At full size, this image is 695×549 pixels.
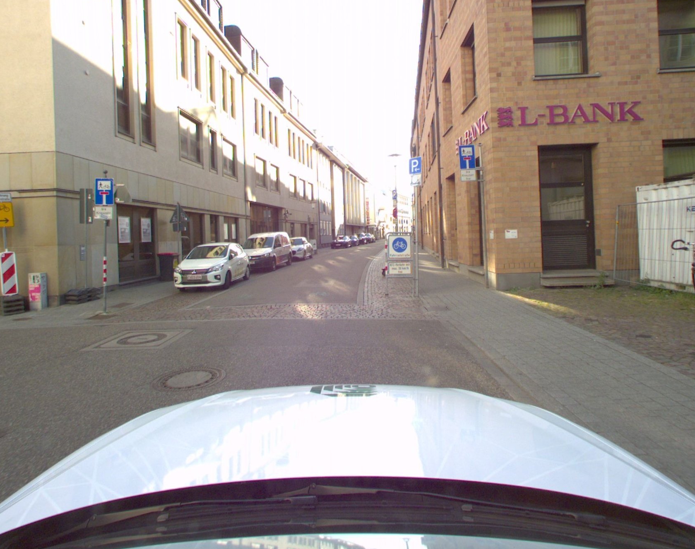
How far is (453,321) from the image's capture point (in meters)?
7.40

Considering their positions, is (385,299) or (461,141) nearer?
(385,299)

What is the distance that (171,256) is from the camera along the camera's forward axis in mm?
14777

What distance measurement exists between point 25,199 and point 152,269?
17.1ft

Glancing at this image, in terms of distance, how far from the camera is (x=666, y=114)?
9.73 meters

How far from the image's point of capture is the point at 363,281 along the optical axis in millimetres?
13247

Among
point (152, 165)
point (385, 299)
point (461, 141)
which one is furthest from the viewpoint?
point (152, 165)

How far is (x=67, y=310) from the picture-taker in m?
9.81

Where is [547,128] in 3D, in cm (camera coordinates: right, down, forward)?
(497, -361, 984)

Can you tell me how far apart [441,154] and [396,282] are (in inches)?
263

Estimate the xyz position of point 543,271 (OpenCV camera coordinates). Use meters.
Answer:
(4.97, -0.10, 10.42)

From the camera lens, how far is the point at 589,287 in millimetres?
9880

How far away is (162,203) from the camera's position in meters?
15.3

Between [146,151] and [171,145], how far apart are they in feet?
6.37

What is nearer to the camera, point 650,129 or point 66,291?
point 650,129

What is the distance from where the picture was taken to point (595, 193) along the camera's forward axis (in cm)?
1025

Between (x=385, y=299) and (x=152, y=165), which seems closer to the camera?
(x=385, y=299)

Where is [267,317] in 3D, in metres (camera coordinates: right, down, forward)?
(-1.51, 0.78, 7.60)

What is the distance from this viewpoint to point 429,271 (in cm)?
1580

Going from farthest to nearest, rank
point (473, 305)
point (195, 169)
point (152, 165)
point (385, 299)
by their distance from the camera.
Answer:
point (195, 169)
point (152, 165)
point (385, 299)
point (473, 305)

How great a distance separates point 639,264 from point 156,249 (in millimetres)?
15242

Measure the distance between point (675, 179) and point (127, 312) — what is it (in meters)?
13.9

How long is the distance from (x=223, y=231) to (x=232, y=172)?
4110mm
